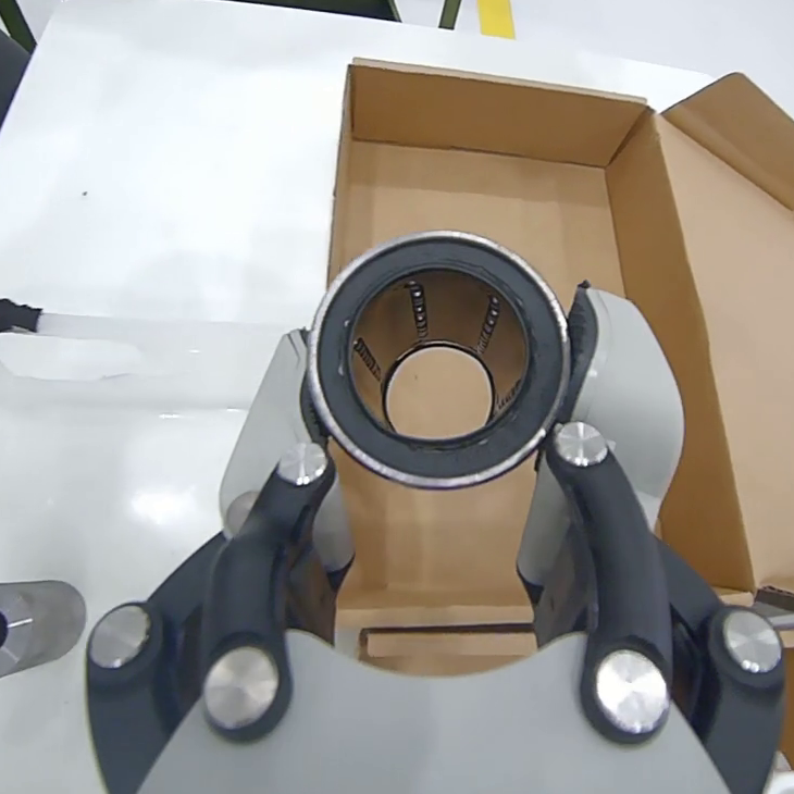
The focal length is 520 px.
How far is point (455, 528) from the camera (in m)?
0.295
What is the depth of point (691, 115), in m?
0.367
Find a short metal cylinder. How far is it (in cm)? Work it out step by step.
Location: (1, 629)
Edges: (9, 583), (14, 673)
Apparent size = sqrt((14 - 9)^2 + (673 - 583)^2) = 90 px
Physical size ≈ 3.6 cm
Distance = focal length * physical size / apparent size = 520 * 3.6 / 90 = 20.8 cm
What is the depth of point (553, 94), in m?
0.353
